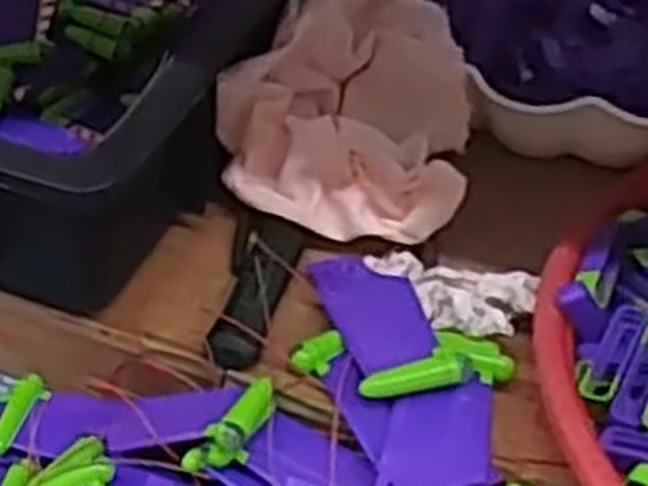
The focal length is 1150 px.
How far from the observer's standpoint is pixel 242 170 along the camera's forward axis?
534 millimetres

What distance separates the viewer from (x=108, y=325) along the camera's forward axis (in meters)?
0.494

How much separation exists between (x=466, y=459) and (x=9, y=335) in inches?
8.49

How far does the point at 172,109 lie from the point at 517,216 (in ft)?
0.687

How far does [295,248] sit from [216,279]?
3.8cm

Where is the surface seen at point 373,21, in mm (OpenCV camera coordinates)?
(21, -106, 569)

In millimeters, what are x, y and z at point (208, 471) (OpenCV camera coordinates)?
(-46, 90, 452)

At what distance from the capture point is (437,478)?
433 mm

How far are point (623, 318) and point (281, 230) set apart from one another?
150mm

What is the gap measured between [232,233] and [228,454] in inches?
5.20

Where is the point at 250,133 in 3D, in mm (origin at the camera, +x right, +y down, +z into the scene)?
(-34, -50, 525)

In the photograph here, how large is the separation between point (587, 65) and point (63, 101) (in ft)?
0.821

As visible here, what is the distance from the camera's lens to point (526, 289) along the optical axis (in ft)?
1.619

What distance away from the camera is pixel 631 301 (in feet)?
1.585

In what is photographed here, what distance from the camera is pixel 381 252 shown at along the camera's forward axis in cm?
52.6

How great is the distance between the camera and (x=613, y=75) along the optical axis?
552mm

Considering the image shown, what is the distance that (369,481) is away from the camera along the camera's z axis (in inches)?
17.05

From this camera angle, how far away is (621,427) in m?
0.439
